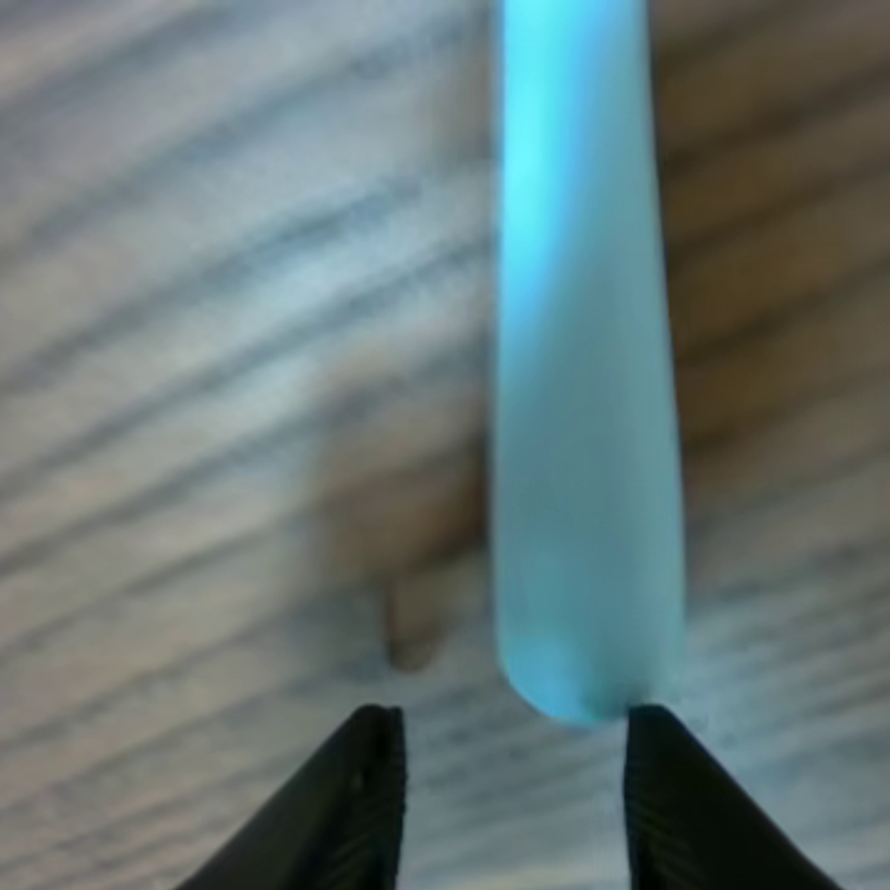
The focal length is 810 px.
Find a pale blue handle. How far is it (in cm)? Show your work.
Pixel: (590, 563)
Opposite edges: (495, 361), (669, 361)
Size in the image = 669 − 495 = 174 px
Actual size ≈ 1.8 cm
Distance from the camera = focal length × actual size ÷ size in the image = 810 × 1.8 ÷ 174 = 8.4 cm
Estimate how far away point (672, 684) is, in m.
0.10
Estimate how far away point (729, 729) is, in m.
0.10
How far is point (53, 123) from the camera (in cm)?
8.1
